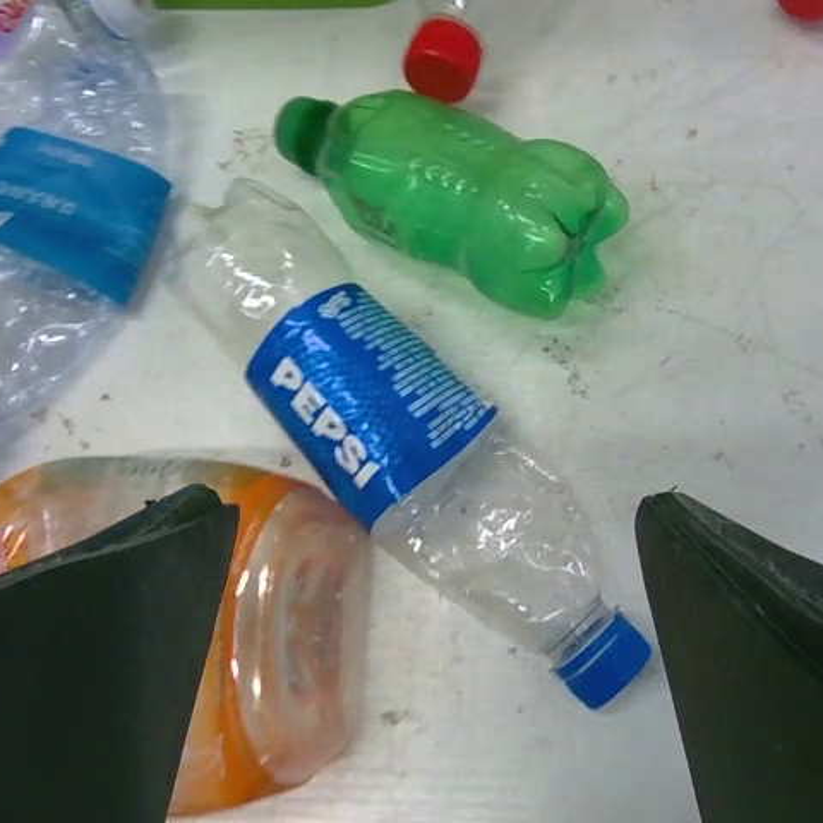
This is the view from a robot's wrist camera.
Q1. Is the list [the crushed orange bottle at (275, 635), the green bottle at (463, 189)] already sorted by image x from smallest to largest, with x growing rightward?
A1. yes

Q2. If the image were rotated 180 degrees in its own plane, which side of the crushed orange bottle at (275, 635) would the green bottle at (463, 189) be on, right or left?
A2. left

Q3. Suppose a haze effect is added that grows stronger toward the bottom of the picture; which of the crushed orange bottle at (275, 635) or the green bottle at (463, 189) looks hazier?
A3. the crushed orange bottle

